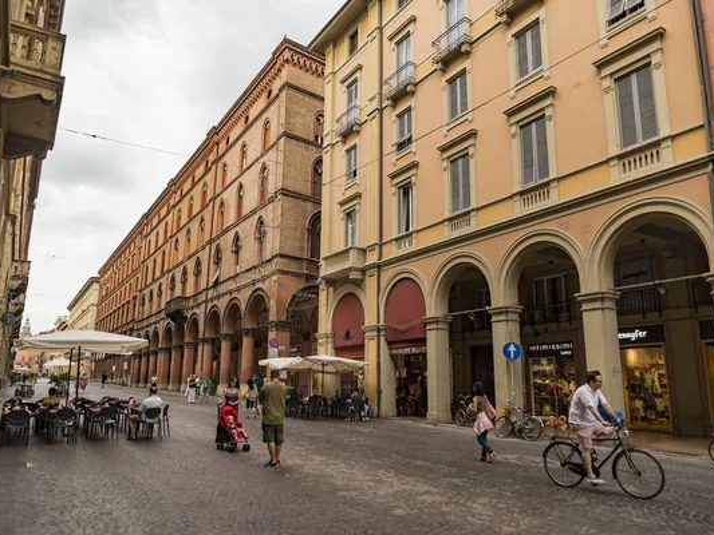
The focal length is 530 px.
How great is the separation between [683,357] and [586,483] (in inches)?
353

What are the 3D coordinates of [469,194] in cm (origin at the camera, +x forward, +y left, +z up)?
(1781, -377, 245)

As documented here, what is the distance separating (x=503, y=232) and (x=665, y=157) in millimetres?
4971

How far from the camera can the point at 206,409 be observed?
24.1 metres

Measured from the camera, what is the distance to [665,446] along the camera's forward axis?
40.8 ft

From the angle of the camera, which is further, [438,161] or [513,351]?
[438,161]

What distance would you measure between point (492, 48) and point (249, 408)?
16816mm

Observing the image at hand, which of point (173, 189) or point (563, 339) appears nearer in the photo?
point (563, 339)

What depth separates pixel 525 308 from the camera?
1976 cm

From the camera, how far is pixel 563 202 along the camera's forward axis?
14310 mm

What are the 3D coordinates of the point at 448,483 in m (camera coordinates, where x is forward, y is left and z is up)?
(7.87, -1.35, -3.21)

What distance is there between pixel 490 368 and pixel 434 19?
45.0 ft

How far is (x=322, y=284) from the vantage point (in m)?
24.6

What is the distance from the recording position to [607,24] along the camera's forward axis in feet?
46.3

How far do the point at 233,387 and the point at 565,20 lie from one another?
1375 cm

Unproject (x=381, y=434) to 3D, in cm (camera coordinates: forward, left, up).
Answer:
(1486, -67, -466)

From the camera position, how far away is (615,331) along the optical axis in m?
13.2

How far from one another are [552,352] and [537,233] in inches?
209

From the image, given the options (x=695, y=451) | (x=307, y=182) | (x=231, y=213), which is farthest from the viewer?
(x=231, y=213)

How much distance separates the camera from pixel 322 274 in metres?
24.2

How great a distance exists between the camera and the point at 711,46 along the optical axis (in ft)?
38.3

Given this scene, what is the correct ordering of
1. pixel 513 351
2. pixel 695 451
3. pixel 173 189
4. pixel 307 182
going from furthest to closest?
pixel 173 189
pixel 307 182
pixel 513 351
pixel 695 451

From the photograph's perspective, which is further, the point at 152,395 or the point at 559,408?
the point at 559,408
